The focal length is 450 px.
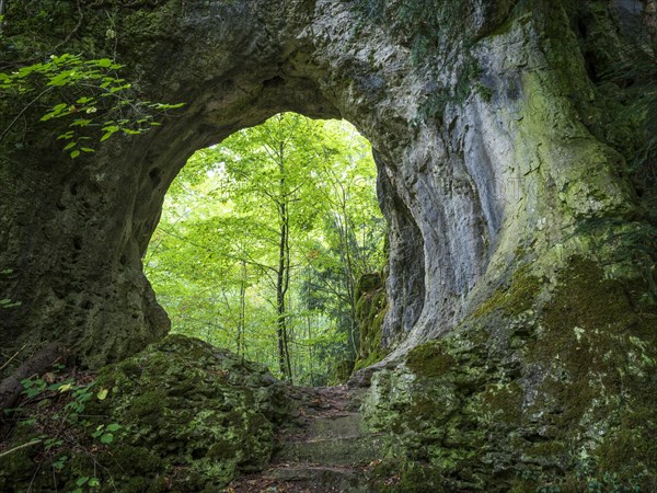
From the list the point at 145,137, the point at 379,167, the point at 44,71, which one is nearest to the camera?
the point at 44,71

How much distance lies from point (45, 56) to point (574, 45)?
706 centimetres

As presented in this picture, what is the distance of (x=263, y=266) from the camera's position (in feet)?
45.1

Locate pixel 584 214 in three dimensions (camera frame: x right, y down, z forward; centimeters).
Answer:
(254, -32, 443)

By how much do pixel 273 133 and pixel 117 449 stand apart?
11054mm

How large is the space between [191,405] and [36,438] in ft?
4.28

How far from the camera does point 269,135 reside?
44.7 feet

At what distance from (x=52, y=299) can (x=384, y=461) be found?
4.69m

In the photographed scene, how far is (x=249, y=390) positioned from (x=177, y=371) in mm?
809

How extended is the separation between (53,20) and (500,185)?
667cm

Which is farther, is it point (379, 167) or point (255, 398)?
point (379, 167)

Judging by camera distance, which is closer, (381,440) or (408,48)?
(381,440)

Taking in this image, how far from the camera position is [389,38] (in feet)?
25.1

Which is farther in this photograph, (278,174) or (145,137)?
(278,174)

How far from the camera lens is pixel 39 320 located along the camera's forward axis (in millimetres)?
5617

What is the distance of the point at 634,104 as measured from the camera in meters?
3.28

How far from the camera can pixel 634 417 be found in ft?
10.9

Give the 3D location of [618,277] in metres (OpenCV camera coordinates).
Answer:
(2.57, 0.28, 3.96)

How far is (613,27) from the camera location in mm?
6523

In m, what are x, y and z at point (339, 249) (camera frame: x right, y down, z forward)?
(0.40, 0.10, 15.55)

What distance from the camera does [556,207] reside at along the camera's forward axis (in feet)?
15.6

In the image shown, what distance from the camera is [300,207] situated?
44.9ft

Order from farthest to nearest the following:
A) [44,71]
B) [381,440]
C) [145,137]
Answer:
[145,137] > [381,440] > [44,71]
